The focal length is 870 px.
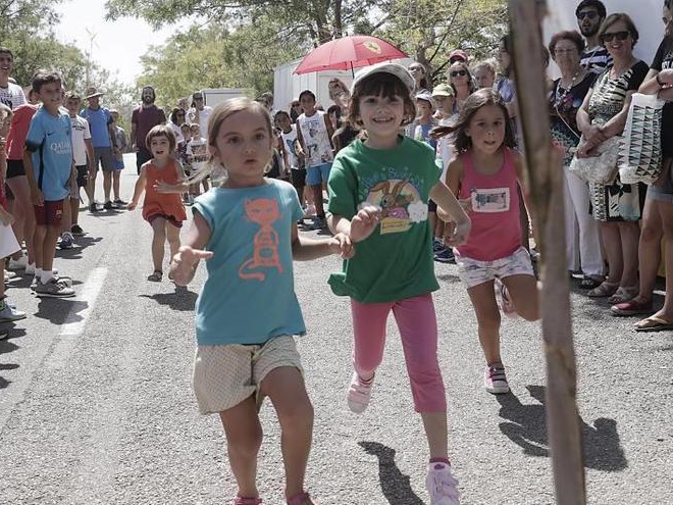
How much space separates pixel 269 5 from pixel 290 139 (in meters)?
20.6

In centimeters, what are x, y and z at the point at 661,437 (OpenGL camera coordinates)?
(152, -86, -410)

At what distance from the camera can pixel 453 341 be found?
5980 mm

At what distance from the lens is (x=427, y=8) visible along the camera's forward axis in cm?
1942

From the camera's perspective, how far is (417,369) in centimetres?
364

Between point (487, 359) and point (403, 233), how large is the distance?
55.8 inches

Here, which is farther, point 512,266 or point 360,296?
point 512,266

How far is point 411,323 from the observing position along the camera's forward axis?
3.72 m

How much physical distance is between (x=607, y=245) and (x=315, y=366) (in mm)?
2890

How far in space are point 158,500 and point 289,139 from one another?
1100 cm

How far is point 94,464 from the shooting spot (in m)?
3.96

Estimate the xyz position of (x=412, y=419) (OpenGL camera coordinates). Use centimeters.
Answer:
(38, -85, -443)

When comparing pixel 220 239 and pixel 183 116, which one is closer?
pixel 220 239

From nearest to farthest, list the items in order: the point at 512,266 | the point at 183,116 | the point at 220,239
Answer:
the point at 220,239 → the point at 512,266 → the point at 183,116

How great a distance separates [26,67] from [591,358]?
159ft

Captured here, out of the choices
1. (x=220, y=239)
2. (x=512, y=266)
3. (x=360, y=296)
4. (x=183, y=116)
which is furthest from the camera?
(x=183, y=116)

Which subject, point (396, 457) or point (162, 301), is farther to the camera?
point (162, 301)

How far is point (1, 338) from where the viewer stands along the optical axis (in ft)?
20.9

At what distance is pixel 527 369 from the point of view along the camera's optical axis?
17.3 feet

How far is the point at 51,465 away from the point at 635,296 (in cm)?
458

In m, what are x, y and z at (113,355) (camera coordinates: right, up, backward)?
(-1.50, -0.69, -5.88)

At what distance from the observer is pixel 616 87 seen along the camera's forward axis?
652cm

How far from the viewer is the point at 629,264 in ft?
22.2
